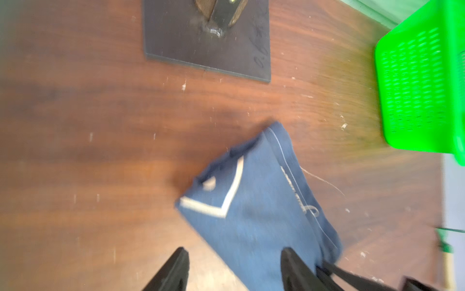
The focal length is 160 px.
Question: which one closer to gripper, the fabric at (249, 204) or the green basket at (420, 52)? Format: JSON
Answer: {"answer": "fabric"}

